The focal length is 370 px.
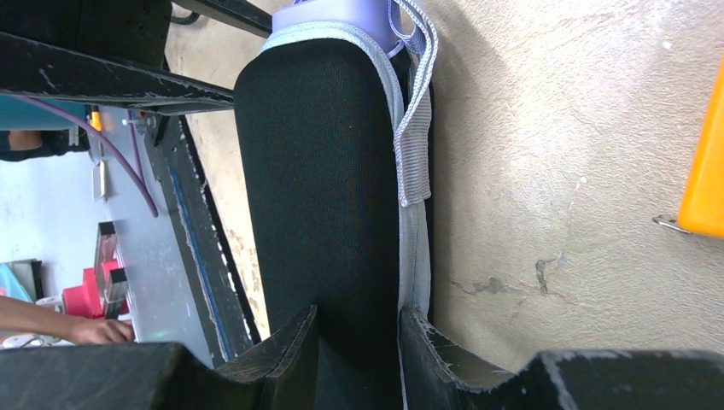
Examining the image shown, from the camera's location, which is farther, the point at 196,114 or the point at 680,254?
the point at 196,114

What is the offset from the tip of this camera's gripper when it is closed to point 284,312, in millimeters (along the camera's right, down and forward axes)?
(-33, 7, 11)

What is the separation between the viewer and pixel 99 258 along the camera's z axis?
2.713 ft

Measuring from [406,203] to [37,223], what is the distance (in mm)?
2604

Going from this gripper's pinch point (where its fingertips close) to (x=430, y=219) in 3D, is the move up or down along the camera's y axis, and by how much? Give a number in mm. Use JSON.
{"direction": "up", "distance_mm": 32}

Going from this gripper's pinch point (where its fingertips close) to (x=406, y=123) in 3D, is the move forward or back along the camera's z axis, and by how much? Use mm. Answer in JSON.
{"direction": "back", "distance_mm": 24}

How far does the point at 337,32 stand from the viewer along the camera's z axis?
12.4 cm

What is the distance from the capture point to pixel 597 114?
0.111m

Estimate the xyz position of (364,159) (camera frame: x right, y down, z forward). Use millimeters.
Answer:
(-1, -17, 123)

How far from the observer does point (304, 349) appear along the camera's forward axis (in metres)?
0.101

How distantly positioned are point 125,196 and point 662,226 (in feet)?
2.424

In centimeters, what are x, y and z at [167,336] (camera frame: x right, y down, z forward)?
(-29.7, 18.6, 54.3)

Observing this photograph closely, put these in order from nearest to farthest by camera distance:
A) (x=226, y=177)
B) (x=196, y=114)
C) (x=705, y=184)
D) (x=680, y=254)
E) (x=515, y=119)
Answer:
1. (x=705, y=184)
2. (x=680, y=254)
3. (x=515, y=119)
4. (x=226, y=177)
5. (x=196, y=114)

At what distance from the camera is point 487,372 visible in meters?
0.077

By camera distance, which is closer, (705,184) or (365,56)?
(705,184)

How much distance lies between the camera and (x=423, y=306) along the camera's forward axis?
147 mm

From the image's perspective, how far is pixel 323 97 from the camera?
12.4 centimetres

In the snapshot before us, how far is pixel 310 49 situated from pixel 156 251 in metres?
0.501

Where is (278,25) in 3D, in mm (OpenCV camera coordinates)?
(-35, -71, 142)

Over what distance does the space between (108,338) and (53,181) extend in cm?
186.0

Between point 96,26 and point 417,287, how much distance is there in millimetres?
180

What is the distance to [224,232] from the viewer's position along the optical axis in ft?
1.170

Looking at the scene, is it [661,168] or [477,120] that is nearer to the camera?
[661,168]

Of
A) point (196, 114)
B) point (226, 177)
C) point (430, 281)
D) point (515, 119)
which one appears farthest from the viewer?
point (196, 114)

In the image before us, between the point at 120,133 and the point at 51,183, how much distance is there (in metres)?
2.039

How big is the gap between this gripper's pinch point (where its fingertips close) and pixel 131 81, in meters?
0.132

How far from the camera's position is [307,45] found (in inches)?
5.01
